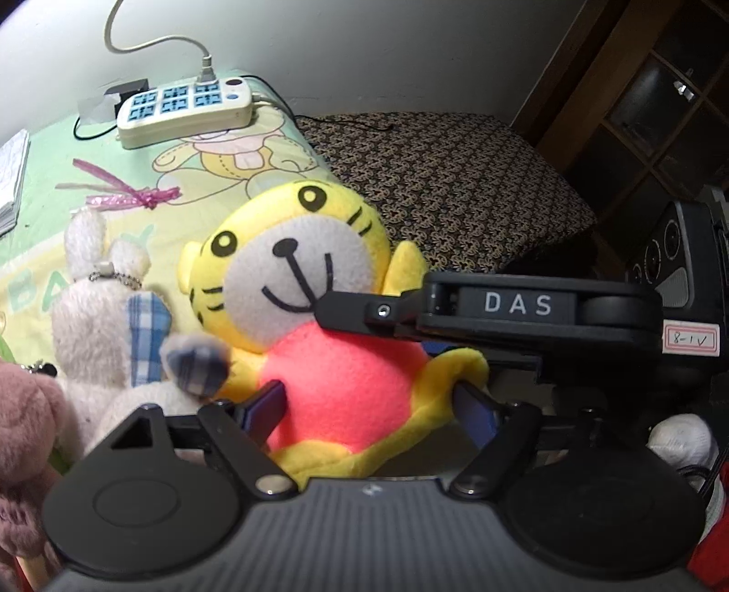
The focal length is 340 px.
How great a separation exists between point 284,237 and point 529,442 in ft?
0.433

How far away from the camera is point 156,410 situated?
3.35 inches

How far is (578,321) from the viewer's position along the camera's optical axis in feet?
0.277

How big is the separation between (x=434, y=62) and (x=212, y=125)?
0.566 metres

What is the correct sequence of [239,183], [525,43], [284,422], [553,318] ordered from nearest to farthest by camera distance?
1. [553,318]
2. [284,422]
3. [239,183]
4. [525,43]

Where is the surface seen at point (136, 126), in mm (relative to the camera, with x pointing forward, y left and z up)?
(259, 256, 189)

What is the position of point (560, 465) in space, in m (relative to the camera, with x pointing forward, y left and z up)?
(0.061, -0.041, -0.036)

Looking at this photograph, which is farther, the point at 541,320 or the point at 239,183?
the point at 239,183

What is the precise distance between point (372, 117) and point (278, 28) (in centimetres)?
31.1

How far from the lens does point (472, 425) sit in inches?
4.44

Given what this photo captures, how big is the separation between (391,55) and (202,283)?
0.652 m

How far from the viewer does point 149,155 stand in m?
0.281

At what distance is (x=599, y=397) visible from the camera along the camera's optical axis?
0.110 metres

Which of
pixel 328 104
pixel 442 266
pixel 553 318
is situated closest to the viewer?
pixel 553 318

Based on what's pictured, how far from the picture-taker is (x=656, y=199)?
780 millimetres

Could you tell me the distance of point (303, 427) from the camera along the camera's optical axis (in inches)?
5.61

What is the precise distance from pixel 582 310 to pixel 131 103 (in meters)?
0.467

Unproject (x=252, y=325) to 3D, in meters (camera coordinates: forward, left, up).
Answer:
(0.155, 0.059, -0.011)

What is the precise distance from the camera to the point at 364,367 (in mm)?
147

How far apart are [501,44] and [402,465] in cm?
94.8

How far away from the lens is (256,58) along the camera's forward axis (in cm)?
42.4

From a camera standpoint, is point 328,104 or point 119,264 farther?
point 328,104

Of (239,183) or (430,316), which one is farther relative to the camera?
(239,183)
